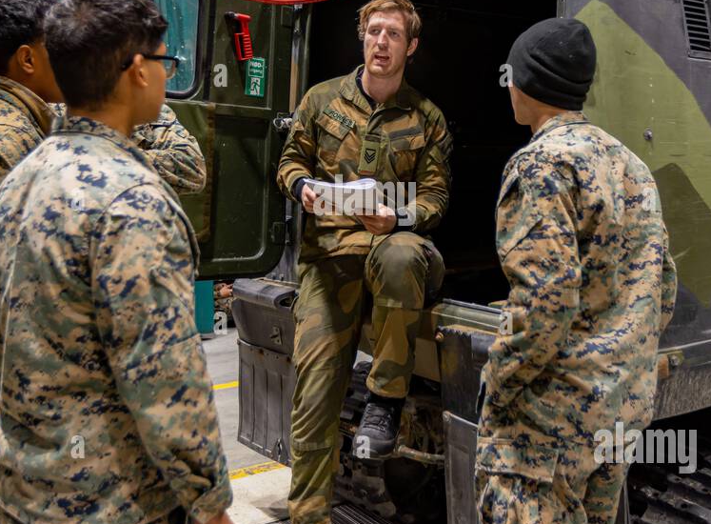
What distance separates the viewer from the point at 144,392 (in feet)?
5.79

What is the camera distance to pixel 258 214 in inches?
158

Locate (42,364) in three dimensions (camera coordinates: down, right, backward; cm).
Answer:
(21, -66, -183)

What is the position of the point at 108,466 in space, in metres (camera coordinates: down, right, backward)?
(0.43, -0.52, -1.84)

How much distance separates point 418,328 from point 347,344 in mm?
359

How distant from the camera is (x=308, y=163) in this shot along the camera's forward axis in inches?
149

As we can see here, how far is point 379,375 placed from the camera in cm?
333

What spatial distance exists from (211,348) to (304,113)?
5477mm

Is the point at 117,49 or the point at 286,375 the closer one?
the point at 117,49

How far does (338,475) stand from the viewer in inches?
189

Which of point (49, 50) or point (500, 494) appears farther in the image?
point (500, 494)

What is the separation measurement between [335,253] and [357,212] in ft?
0.81

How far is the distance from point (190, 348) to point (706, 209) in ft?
6.71

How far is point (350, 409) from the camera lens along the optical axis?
420cm

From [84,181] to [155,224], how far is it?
18 centimetres

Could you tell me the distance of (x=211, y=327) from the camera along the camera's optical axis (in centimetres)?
944

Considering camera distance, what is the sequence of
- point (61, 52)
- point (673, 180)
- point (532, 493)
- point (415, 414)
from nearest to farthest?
point (61, 52) < point (532, 493) < point (673, 180) < point (415, 414)

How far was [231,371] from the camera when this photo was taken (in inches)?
316

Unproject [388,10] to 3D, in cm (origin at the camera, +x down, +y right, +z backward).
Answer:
(-103, 14, -354)

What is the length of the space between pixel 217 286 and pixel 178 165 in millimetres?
6943

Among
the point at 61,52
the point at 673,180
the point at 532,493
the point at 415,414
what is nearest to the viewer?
the point at 61,52

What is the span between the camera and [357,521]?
4.48 m

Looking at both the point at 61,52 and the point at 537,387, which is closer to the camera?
the point at 61,52
